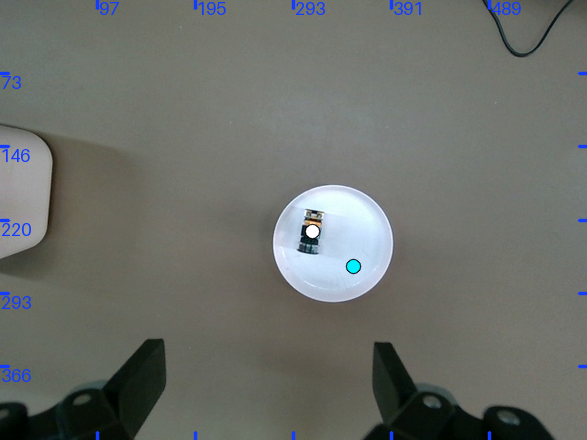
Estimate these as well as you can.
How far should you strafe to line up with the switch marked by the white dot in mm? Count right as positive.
39

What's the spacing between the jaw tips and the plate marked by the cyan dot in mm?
411

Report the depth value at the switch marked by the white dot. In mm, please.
540

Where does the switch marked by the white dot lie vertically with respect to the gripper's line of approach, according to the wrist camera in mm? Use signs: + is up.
1

